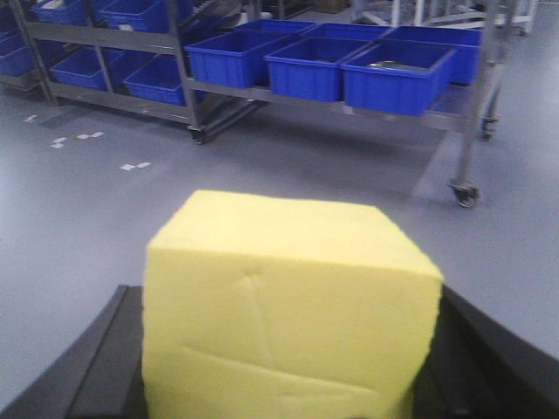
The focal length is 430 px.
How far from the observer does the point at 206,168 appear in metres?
2.249

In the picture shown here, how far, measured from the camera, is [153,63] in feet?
8.840

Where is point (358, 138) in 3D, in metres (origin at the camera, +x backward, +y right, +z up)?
(-2.420, 0.439, 0.318)

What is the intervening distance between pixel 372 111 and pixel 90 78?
1.827m

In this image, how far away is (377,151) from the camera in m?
2.287

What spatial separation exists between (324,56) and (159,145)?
105.9 centimetres

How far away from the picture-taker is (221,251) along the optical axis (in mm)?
81

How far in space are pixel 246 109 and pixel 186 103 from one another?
0.417 metres

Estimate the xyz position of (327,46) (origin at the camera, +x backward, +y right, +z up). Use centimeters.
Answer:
(-214.0, 23.1, 73.4)

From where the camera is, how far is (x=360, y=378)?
0.088 m

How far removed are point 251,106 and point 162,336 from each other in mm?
2727

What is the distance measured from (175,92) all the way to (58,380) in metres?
2.447

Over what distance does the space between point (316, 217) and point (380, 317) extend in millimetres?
27

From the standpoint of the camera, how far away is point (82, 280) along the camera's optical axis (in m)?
1.609

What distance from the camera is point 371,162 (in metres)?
2.192

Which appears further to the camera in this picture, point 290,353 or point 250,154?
point 250,154

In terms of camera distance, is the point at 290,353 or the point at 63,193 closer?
the point at 290,353

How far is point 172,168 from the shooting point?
226.1cm

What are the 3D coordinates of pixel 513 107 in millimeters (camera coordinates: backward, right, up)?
(-2631, 1404, 527)

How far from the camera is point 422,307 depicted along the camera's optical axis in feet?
0.271

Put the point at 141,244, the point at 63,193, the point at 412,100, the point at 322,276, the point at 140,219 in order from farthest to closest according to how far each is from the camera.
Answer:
the point at 63,193 → the point at 140,219 → the point at 141,244 → the point at 412,100 → the point at 322,276

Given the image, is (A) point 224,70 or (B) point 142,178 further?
(B) point 142,178

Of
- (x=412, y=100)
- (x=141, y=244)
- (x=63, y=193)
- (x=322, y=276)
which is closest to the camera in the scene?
(x=322, y=276)
